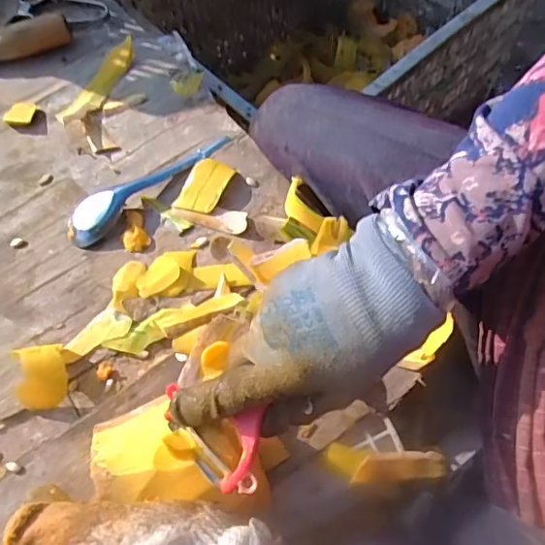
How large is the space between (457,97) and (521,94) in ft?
2.041

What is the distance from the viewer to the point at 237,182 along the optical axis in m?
0.485

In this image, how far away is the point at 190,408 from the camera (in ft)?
0.985

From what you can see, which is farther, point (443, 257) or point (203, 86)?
point (203, 86)

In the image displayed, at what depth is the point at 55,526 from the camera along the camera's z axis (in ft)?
0.901

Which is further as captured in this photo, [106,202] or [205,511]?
[106,202]

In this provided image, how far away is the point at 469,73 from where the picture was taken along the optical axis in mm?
817

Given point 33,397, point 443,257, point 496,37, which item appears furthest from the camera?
point 496,37

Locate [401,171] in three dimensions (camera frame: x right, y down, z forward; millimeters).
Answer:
(102, -80, 424)

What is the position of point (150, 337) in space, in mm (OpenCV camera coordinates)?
(-96, 52, 428)

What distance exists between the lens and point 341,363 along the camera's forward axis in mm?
285

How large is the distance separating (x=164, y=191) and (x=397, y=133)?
0.207 m

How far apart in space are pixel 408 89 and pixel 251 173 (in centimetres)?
32.7

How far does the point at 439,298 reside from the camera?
11.45 inches

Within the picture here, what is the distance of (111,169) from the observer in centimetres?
50.2

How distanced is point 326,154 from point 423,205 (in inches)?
6.58

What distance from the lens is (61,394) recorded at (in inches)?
15.97

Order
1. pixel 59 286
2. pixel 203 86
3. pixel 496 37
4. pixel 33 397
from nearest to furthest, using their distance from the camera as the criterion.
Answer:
pixel 33 397 → pixel 59 286 → pixel 203 86 → pixel 496 37

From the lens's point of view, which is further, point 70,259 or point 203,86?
point 203,86

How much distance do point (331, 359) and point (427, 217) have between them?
0.093 meters

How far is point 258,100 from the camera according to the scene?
3.095 ft

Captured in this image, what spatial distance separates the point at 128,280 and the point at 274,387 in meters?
0.209

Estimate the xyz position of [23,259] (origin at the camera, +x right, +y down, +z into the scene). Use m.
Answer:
(-0.214, -0.011, 0.465)
